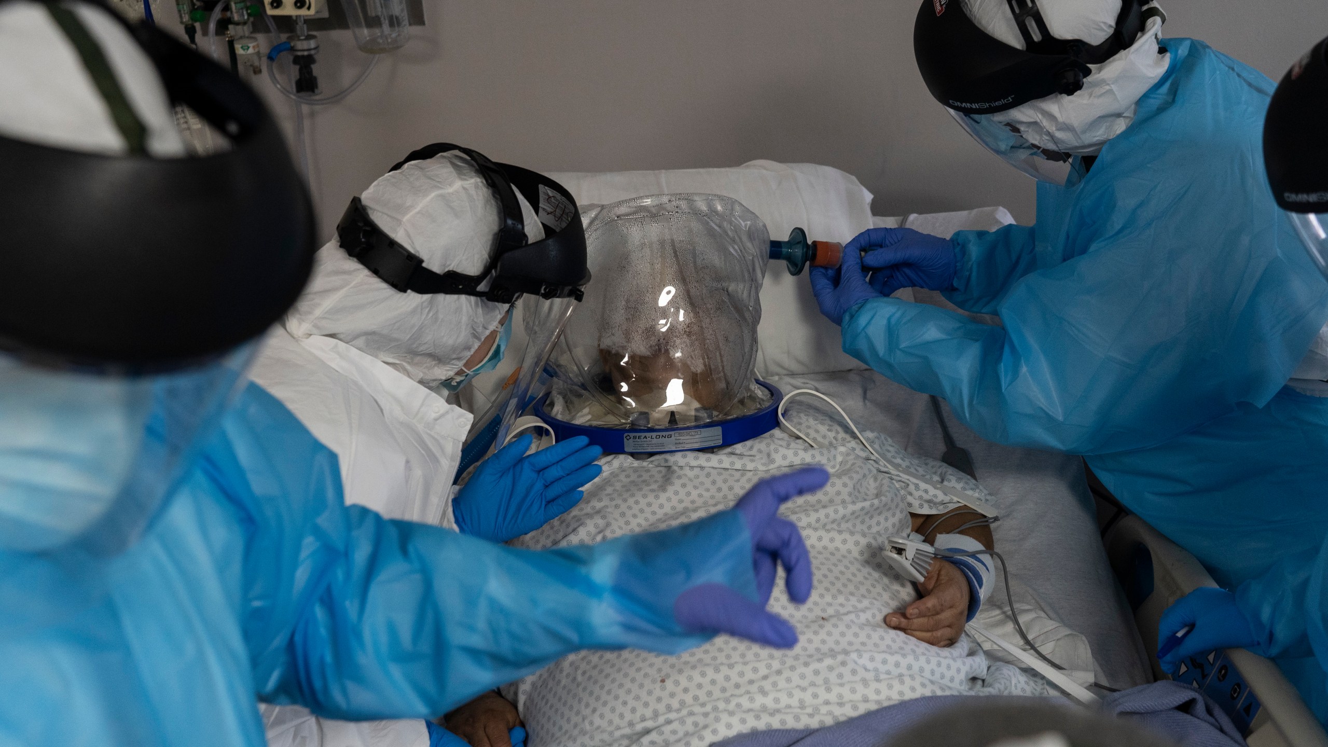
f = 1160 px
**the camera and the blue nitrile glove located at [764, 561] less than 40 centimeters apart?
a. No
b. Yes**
a

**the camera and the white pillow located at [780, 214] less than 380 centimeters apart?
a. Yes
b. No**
a

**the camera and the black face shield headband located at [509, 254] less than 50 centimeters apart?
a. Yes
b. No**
b

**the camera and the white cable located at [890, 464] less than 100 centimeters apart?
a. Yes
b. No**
b

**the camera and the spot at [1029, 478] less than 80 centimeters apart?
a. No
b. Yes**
a

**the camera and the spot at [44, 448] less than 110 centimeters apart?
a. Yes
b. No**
a

